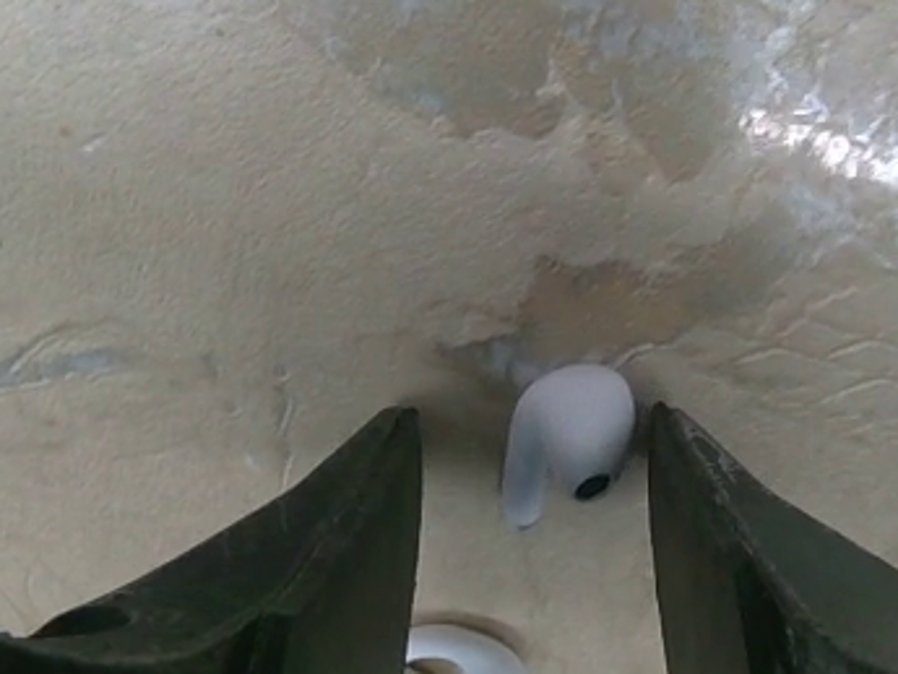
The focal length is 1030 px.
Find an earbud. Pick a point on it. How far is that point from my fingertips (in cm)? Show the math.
Where the fingertips would meet: at (533, 430), depth ≈ 14.9 cm
Earbud: at (571, 420), depth ≈ 14.4 cm
Forward = object depth - fingertip depth = 14.4 - 14.9 = -0.5 cm
Right of the fingertips ≈ 0.5 cm
Down from the fingertips ≈ -0.2 cm
Distance = √(forward² + right² + down²) = √((-0.5)² + 0.5² + (-0.2)²) = 0.7 cm
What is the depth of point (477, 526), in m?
0.161
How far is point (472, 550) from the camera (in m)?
0.163
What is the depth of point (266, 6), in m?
0.119
